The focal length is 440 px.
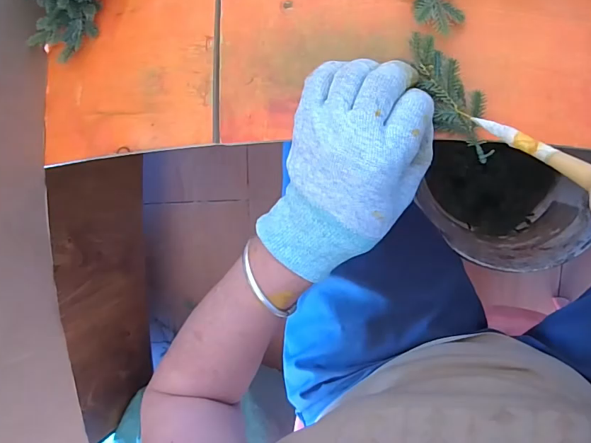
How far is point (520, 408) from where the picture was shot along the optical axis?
0.250 meters

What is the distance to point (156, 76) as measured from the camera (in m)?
0.330

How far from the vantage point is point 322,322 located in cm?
43.5

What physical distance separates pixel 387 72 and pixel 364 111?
0.091 ft

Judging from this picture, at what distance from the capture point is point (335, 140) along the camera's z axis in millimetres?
234

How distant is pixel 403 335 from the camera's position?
40.5 centimetres

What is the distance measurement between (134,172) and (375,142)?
0.630 meters

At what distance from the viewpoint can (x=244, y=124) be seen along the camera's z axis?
0.312m

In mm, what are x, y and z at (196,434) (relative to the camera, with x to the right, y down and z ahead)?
(-74, 154, 287)

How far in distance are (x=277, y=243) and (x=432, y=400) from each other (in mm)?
154

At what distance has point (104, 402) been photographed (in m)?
0.661

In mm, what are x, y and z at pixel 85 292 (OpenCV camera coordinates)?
(-339, 105, 639)

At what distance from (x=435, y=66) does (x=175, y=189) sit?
738mm

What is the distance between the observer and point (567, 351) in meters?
0.358

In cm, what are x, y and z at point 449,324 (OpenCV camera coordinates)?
(15.5, 10.0, 41.1)

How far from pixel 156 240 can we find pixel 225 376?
65.4cm

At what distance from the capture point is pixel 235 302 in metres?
0.310
